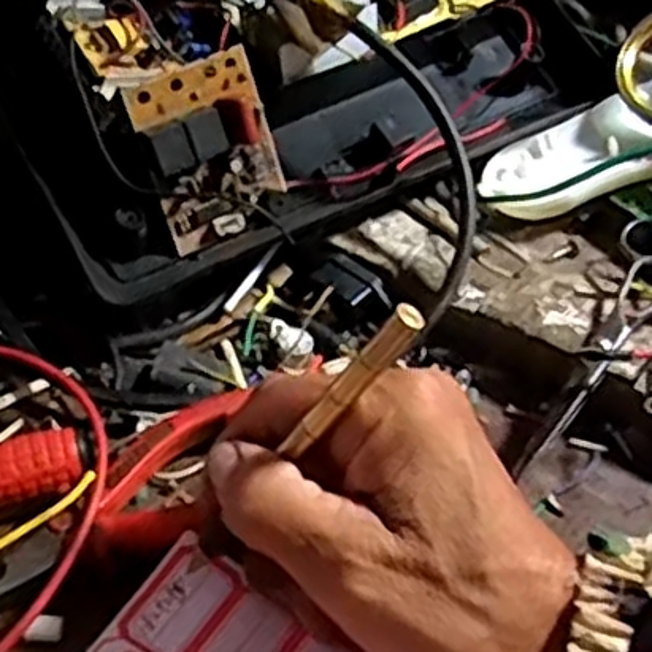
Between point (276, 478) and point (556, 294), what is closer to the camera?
point (276, 478)

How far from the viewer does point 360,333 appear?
17.05 inches

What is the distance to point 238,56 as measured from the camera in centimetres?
41.6

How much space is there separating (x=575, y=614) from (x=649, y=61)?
0.32 m

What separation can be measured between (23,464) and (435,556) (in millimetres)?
153

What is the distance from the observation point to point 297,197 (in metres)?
0.45

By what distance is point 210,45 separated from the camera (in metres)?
0.43

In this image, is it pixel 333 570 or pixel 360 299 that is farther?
pixel 360 299

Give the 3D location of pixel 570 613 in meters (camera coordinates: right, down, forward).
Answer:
(0.066, 0.077, 0.281)

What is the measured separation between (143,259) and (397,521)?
0.647ft

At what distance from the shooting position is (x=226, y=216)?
435 mm

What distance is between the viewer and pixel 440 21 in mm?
471

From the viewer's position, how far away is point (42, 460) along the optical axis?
0.35 m

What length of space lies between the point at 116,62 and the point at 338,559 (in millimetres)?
240

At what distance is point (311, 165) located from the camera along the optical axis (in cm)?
47.6

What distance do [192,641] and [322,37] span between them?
25.1cm

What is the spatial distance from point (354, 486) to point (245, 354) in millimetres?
150

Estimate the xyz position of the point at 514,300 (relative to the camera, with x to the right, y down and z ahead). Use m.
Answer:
(0.079, -0.011, 0.420)

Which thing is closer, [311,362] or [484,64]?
[311,362]

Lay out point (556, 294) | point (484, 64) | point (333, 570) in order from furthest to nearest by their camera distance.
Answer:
point (484, 64) → point (556, 294) → point (333, 570)

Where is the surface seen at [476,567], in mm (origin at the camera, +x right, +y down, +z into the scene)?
(41, 64, 278)

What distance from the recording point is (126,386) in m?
0.40

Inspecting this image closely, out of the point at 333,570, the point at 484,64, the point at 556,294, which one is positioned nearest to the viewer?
the point at 333,570
